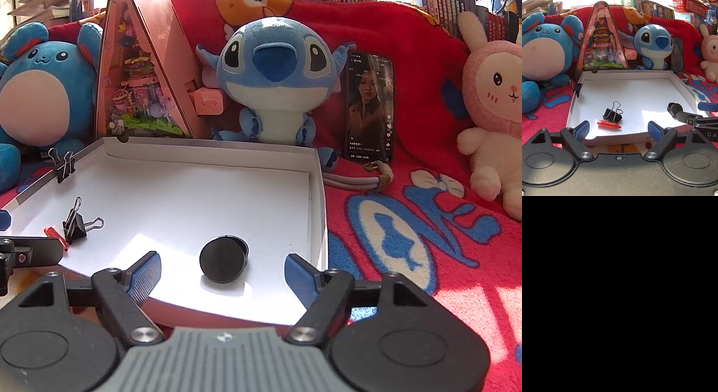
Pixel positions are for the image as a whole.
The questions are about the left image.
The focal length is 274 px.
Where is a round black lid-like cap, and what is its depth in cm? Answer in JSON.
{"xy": [223, 259], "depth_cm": 19.0}
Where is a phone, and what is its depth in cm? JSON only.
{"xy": [370, 107], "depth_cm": 33.4}
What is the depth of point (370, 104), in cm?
33.3
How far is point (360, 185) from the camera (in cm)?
28.2
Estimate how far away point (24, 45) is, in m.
0.305
